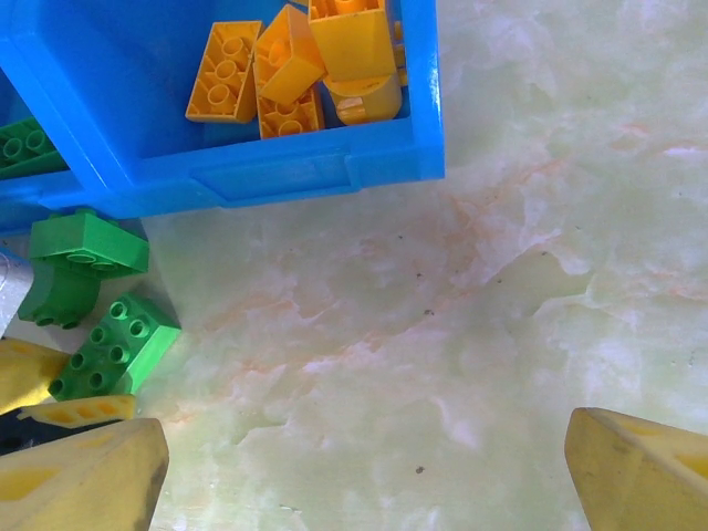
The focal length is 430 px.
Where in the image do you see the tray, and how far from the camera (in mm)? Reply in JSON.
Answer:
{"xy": [288, 177], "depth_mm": 199}

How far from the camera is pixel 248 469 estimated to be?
209 millimetres

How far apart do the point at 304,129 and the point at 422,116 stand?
3.41 inches

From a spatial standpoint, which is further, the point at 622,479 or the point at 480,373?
the point at 480,373

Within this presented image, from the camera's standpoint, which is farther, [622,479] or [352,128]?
[352,128]

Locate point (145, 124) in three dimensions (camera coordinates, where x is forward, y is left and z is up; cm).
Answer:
(20.7, 10.3, 6.9)

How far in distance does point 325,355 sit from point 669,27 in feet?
0.813

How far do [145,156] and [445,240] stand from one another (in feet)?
0.498

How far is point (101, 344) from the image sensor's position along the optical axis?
219 mm

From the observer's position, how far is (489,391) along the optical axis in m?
0.196

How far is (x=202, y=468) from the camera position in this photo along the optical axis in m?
0.213

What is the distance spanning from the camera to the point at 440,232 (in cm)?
22.0

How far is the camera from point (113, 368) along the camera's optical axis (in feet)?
0.706

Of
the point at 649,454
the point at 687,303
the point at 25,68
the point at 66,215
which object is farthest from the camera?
the point at 66,215

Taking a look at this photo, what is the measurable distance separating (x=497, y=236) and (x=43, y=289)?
234 mm

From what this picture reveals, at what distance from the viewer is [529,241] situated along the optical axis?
0.690 feet

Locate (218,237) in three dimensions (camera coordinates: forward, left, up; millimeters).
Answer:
(245, 79, 16)

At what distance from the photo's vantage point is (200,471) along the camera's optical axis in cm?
21.3
